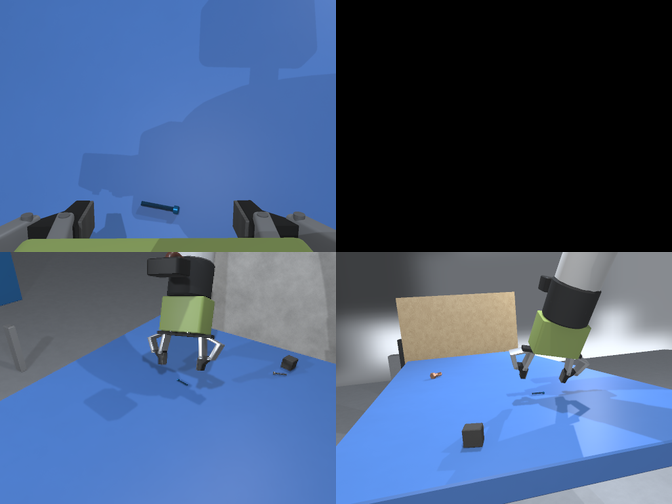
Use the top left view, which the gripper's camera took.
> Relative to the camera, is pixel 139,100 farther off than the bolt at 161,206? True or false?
True
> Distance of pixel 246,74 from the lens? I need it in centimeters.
18.2 cm
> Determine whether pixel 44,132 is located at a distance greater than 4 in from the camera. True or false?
True
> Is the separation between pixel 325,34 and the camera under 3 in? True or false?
False
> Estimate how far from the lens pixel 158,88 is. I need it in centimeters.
19.2 cm
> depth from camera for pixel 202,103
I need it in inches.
7.2 in
